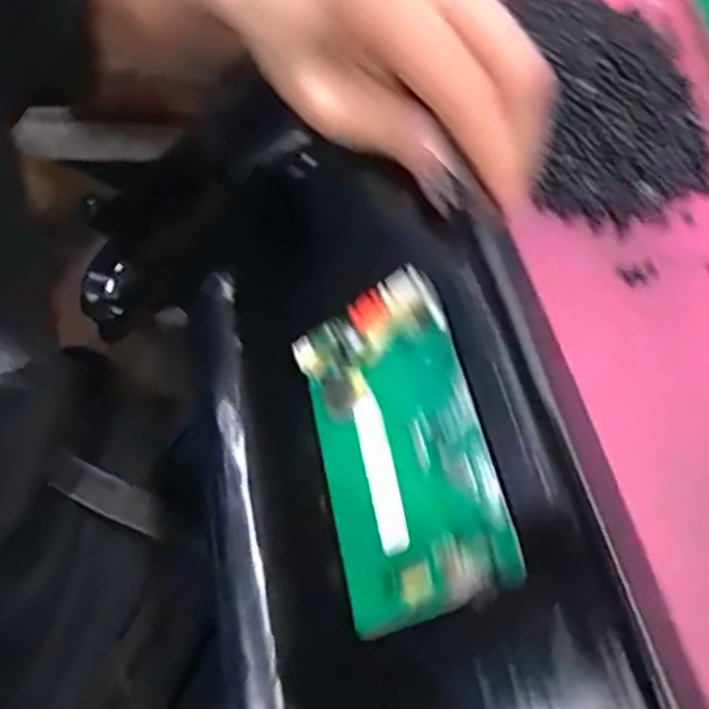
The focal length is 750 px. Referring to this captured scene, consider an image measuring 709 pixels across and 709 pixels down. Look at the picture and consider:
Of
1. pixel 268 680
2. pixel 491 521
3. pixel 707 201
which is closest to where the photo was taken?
pixel 491 521

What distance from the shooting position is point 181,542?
0.439 metres

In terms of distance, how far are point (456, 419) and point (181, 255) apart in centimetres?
20.9

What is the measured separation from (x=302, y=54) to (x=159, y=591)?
12.30 inches

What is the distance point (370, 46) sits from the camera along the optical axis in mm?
230

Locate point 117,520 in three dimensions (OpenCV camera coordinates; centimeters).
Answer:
(-13.6, 9.6, 42.9)

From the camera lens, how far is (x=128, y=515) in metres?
0.432

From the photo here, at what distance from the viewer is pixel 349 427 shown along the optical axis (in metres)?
0.266

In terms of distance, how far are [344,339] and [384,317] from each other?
0.057 ft

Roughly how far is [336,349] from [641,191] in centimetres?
19.5

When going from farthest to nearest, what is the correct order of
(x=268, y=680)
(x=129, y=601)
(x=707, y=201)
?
(x=129, y=601) > (x=707, y=201) > (x=268, y=680)

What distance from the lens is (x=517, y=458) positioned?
0.226 m

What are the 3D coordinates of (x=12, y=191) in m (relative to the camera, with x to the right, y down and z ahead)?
(-0.177, -0.085, 0.387)

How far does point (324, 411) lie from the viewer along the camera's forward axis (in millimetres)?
274

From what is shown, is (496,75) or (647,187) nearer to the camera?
(496,75)

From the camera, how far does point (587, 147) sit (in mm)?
371

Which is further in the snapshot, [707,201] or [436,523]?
[707,201]

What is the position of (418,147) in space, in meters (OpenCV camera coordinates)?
(0.021, -0.068, 0.244)

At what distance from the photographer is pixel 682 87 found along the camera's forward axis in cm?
39.3

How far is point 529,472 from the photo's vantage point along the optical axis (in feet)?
0.731

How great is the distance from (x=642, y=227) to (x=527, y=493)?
19.7 cm

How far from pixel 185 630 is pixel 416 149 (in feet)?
1.025
